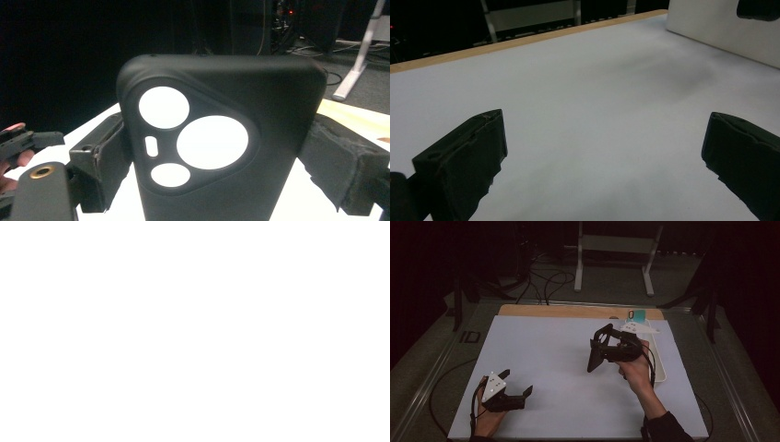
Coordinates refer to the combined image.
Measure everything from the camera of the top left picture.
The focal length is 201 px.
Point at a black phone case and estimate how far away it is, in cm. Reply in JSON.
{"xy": [221, 138], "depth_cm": 7.8}
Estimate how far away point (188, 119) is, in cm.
7.4
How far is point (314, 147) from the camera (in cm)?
7.9
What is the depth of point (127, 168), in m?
0.086
